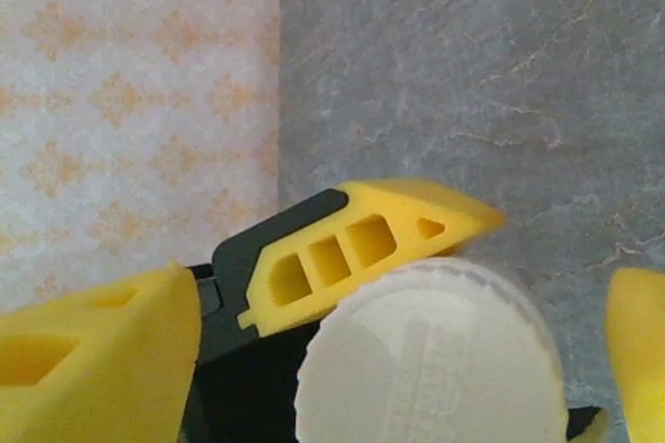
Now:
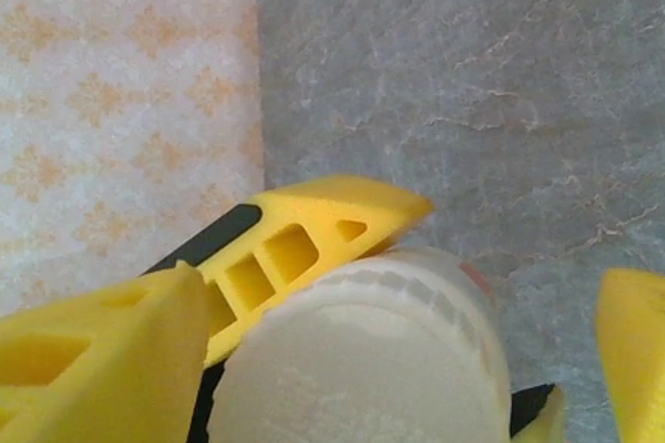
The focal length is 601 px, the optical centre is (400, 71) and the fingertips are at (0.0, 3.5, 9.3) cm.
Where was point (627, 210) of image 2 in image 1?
[647, 230]
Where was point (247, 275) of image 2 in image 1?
[327, 254]
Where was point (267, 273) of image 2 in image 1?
[346, 256]
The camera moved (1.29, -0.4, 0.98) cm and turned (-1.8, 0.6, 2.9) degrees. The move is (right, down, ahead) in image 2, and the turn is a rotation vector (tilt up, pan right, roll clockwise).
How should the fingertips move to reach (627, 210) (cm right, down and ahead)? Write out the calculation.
In image 1: (647, 230)
Lens distortion: small
With the camera's turn undone = (647, 230) rotated by (1.8, -0.6, -2.9) degrees = (645, 197)
Shift in x = 645 - 627 = 18 px
Pixels from centre = 645 - 400 = 245 px
Depth = (focal length * move right - pixels from centre * move ahead) / shift = (601 * 1.29 - 245 * 0.98) / 18 = (775.29 - 240.1) / 18 = 535.19 / 18 = 29.7 cm
Right of the camera = (x - centre x) * depth / focal length = (627 - 400) * 29.7 / 601 = 11.2 cm
Down from the camera = (y - centre y) * depth / focal length = (210 - 71) * 29.7 / 601 = 6.9 cm
From the fingertips = (right, down, depth) - fingertips = (11.2, 6.9, 29.7) - (0.0, 3.5, 9.3) = (11.2, 3.4, 20.4) cm
Between the fingers? no
